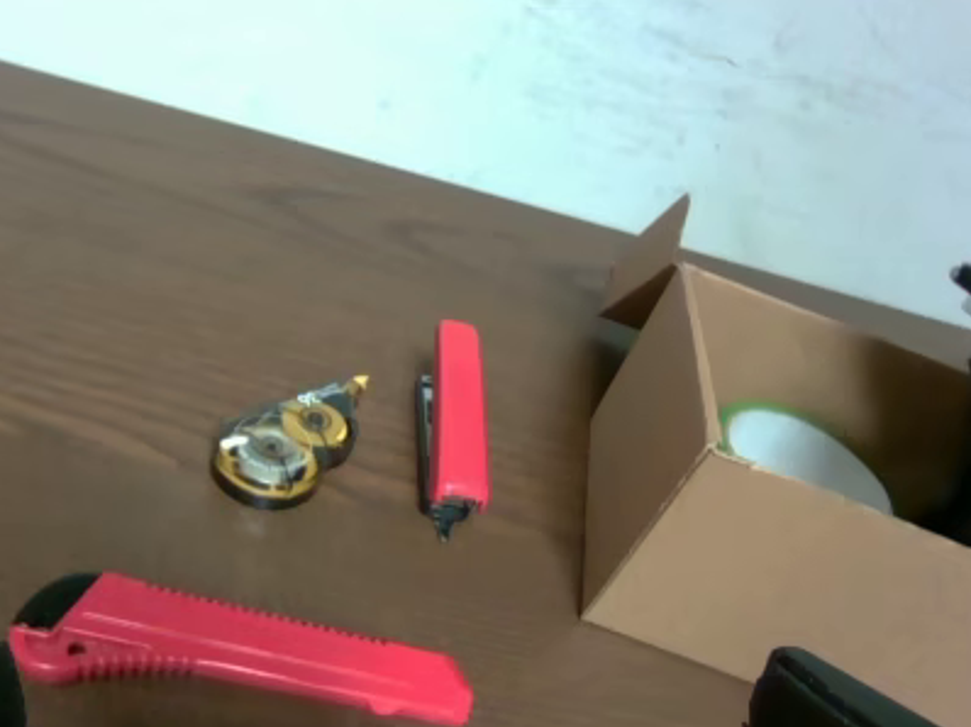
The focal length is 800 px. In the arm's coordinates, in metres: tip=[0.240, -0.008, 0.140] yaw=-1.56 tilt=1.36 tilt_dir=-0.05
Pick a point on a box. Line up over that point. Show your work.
Box: at (742, 564)
Where the gripper would land: below the picture
Gap right in the picture ≈ 0.155 m
Gap up in the picture ≈ 0.127 m
Picture right, in the arm's axes = (cos(yaw), sin(yaw)) = (cos(-1.56), sin(-1.56)) = (0.011, -1.000)
Picture up, in the arm's axes = (-sin(yaw), cos(yaw)) = (1.000, 0.011)
Move = gap right · picture right + gap up · picture up = 0.155 · (0.011, -1.000) + 0.127 · (1.000, 0.011) = (0.129, -0.154) m
New position = tip + move = (0.240, -0.008) + (0.129, -0.154) = (0.369, -0.162) m
Length of the move = √(0.129² + (-0.154)²) = 0.201 m
Already lined up (within 0.02 m)? 0.201 ≥ 0.02, so no
